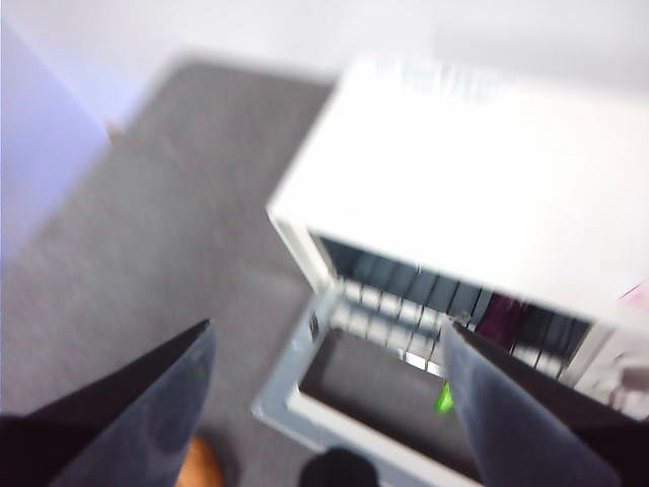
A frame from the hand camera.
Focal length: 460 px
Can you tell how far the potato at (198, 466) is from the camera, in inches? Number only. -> 18.6
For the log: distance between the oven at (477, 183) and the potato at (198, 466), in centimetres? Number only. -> 39.2
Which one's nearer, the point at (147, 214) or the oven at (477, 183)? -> oven at (477, 183)
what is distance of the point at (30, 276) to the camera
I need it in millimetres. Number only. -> 722
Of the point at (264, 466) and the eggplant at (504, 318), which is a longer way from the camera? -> point at (264, 466)
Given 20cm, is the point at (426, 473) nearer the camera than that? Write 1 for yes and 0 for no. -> 0
